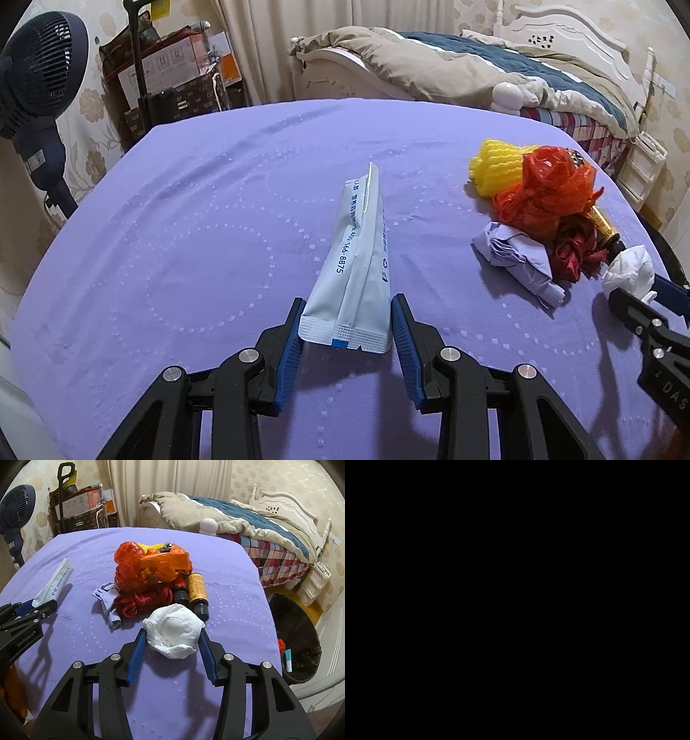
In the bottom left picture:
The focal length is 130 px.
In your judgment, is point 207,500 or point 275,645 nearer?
point 275,645

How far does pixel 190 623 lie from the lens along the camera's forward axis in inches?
4.28

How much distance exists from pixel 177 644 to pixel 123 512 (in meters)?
2.033

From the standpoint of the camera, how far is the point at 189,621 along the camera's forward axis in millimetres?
109

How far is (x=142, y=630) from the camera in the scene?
11.2cm

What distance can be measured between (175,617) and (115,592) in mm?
94

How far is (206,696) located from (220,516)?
1.781 ft

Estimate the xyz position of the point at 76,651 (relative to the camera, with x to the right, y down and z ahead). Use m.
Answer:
(-0.114, 0.061, 0.117)

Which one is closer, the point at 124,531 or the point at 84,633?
the point at 84,633

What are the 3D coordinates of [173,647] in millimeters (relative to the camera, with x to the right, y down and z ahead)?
(1, 39, 102)

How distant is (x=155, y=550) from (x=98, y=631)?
120mm

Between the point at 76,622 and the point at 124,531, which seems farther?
the point at 124,531

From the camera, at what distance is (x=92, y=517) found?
79.5 centimetres

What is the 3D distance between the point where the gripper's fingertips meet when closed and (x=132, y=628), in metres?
0.051

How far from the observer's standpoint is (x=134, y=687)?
4.02 inches

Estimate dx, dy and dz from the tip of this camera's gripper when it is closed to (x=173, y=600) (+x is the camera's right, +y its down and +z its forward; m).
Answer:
(0.000, -0.035, 0.031)

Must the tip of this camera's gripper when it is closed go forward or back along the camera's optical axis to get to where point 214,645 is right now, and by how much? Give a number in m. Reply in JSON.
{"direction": "back", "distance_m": 0.040}

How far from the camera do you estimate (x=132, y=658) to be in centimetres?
7.6

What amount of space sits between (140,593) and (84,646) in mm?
95

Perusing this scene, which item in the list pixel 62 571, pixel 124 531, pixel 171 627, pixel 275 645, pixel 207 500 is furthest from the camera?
pixel 207 500

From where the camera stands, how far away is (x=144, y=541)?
30.5 cm

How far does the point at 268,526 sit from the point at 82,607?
90.7cm

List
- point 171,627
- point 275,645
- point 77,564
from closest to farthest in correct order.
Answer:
point 171,627 → point 275,645 → point 77,564

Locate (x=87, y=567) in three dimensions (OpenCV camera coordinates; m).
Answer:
(-0.175, -0.065, 0.228)

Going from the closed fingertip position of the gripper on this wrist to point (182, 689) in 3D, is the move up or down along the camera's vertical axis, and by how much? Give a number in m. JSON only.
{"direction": "down", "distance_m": 0.049}

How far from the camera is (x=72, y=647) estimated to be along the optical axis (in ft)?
0.391

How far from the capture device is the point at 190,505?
0.616 m
